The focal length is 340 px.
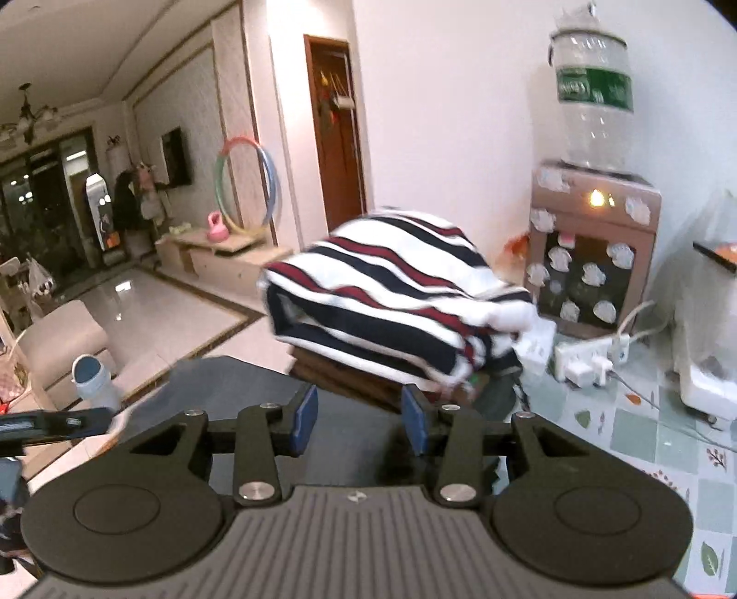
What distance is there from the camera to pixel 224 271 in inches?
112.69

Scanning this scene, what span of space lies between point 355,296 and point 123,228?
4908 millimetres

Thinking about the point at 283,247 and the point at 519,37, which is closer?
the point at 519,37

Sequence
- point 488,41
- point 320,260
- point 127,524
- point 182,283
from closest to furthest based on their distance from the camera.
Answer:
point 127,524
point 320,260
point 488,41
point 182,283

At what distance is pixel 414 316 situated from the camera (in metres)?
0.237

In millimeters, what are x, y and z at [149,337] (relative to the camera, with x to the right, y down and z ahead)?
(-1666, 224, 2361)

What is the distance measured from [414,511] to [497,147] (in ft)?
2.948

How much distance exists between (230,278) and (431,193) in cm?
232.2

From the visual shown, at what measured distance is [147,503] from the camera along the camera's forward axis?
0.149 feet

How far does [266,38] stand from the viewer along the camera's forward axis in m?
1.849

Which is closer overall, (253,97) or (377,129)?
(377,129)

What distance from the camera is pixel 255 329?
2.240 m

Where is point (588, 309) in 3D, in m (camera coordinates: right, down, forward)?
(0.474, 0.000, 0.596)

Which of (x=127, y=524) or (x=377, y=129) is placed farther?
(x=377, y=129)

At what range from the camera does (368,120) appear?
938 mm

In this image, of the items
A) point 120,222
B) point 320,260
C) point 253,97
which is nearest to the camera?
point 320,260

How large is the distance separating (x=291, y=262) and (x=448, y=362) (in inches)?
7.03

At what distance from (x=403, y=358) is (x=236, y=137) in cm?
289.4

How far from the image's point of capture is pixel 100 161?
3.528 meters

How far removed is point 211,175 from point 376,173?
2589 millimetres

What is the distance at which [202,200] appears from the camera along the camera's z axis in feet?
10.531

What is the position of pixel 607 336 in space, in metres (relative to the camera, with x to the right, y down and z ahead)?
(0.518, 0.056, 0.579)

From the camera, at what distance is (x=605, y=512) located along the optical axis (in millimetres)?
42
